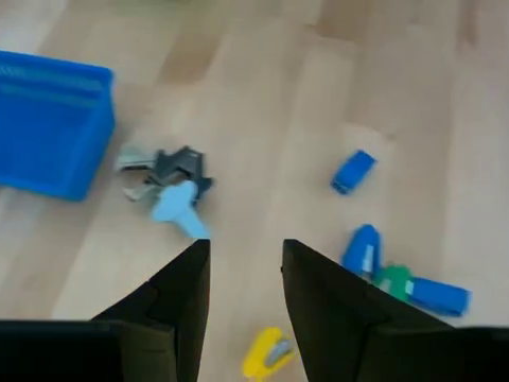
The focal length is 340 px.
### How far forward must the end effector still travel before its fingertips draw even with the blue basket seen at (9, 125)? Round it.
The blue basket seen at (9, 125) is 23 cm ahead.

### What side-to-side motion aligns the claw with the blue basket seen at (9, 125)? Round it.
21 cm to the left to line up with the blue basket seen at (9, 125).

